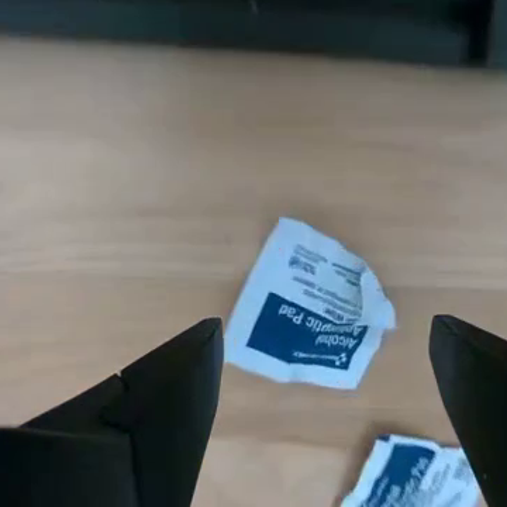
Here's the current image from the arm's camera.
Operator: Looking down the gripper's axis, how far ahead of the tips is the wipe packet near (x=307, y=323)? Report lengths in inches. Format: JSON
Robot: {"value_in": 1.1}
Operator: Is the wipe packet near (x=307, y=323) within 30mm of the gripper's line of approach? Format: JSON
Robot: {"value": true}
